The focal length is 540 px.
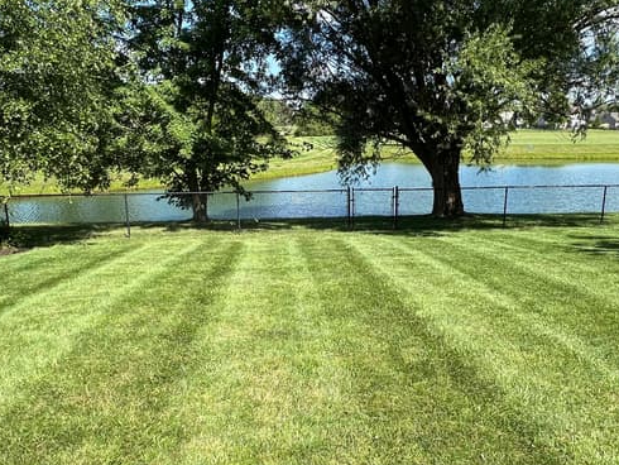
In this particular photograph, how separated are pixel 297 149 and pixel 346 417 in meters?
15.3

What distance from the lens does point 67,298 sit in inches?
269

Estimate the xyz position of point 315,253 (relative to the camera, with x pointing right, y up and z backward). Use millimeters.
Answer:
(155, -408, -9829)

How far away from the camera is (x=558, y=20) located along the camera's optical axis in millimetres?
12680

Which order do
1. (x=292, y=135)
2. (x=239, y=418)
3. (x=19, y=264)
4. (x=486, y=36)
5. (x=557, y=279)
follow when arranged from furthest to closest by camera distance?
1. (x=292, y=135)
2. (x=486, y=36)
3. (x=19, y=264)
4. (x=557, y=279)
5. (x=239, y=418)

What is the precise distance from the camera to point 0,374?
4.51 metres

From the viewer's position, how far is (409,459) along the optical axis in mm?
3016

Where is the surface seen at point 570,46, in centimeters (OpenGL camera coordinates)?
(651, 457, -1315)

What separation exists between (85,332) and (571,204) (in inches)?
798

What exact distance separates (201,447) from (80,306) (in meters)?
3.76

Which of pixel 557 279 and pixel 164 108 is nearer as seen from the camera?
pixel 557 279

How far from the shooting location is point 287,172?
4947 cm

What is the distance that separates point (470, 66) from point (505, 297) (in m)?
6.96

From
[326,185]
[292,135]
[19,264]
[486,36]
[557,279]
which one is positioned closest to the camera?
[557,279]

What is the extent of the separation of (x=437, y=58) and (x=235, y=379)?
11996 millimetres

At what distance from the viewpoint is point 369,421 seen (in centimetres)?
348

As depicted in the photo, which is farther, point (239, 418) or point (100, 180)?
point (100, 180)

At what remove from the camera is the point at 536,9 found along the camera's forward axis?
41.9ft

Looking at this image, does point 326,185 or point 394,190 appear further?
point 326,185

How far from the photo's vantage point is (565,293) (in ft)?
20.3

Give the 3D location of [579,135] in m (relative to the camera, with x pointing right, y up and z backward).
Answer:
(7.42, 2.60, -14.36)

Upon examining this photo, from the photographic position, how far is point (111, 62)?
14.9 m

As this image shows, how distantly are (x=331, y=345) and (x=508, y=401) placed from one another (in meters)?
1.74
